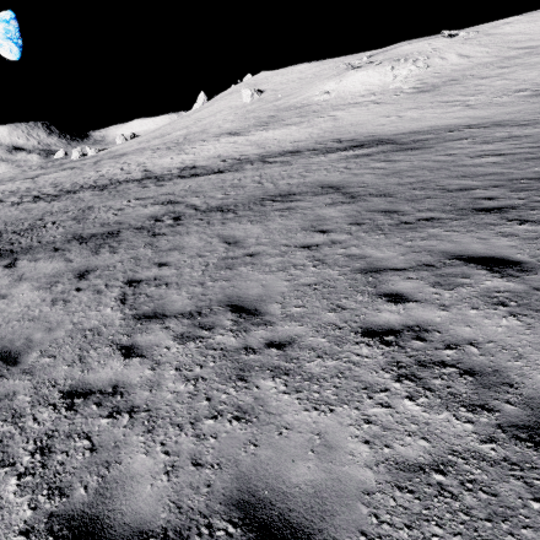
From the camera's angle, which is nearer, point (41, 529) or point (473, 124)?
point (41, 529)

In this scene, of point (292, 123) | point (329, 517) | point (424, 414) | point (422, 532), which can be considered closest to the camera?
point (422, 532)

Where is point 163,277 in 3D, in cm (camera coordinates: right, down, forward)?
(-243, 20, 873)

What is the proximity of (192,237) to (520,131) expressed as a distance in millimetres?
16057

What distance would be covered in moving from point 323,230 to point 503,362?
617 cm

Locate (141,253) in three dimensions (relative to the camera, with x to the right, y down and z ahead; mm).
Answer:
(-3666, -447, 10914)

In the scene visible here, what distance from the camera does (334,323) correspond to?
5718 millimetres

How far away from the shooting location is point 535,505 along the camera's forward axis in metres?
2.87

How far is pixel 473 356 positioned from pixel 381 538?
2.52 meters

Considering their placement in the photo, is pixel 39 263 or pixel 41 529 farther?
pixel 39 263

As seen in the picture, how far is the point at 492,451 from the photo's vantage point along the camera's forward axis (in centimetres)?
336

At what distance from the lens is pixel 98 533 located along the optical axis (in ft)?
10.1

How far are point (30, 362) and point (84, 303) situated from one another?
7.21ft

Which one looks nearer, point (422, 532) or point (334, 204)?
point (422, 532)

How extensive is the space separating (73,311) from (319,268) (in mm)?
5088

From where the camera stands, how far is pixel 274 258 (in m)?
8.76

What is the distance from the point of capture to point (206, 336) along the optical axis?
233 inches

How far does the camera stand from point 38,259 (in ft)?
40.3

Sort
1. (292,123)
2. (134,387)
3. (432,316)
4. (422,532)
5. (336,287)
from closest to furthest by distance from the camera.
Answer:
(422,532), (134,387), (432,316), (336,287), (292,123)

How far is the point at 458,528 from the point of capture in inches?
109

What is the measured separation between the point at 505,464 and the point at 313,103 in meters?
50.1

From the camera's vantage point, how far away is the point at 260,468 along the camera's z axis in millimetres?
3489

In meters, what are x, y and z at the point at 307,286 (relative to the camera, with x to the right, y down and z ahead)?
(0.64, 0.32, 7.07)
